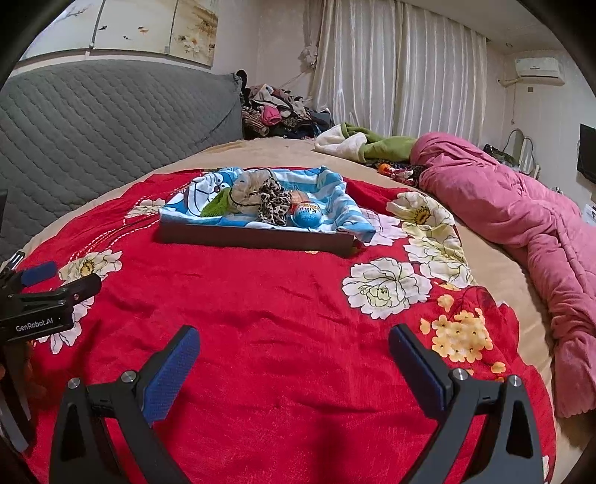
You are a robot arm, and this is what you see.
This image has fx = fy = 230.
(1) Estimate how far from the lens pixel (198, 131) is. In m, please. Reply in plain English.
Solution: It's roughly 1.074 metres from the lens.
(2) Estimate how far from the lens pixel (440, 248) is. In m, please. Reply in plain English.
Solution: It's roughly 0.347 metres from the lens.
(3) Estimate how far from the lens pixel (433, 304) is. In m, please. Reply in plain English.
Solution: It's roughly 0.208 metres from the lens.
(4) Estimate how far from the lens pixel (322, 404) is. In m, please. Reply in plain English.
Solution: It's roughly 0.136 metres from the lens.
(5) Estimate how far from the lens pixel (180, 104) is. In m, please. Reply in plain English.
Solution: It's roughly 0.876 metres from the lens.
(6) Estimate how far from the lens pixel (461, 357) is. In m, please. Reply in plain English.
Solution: It's roughly 0.165 metres from the lens.
